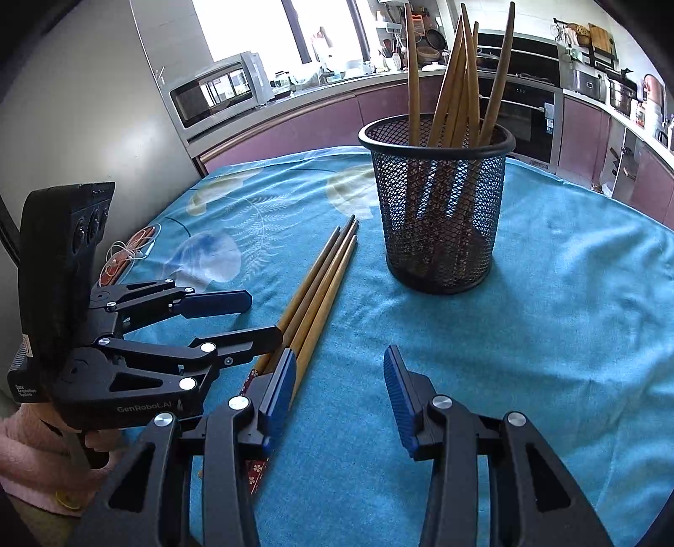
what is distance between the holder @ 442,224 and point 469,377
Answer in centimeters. It's about 8.3 centimeters.
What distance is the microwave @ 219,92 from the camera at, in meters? About 0.641 meters.
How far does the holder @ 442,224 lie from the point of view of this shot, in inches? Somewhere near 5.0 inches.
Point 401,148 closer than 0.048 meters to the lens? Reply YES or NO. NO
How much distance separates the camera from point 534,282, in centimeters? I'd estimate 14.4 centimeters.
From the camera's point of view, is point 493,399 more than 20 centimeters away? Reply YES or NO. NO
